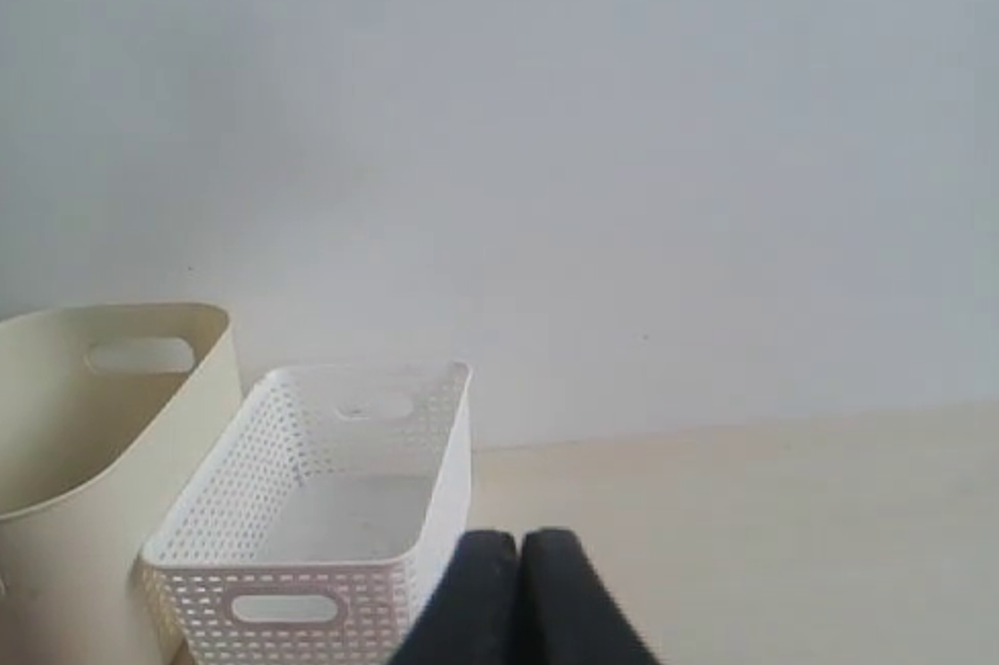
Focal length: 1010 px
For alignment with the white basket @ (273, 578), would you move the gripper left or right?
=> Confirmed: left.
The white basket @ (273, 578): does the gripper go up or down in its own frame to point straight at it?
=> Move the gripper down.
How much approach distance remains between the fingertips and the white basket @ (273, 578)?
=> Still 32 cm.
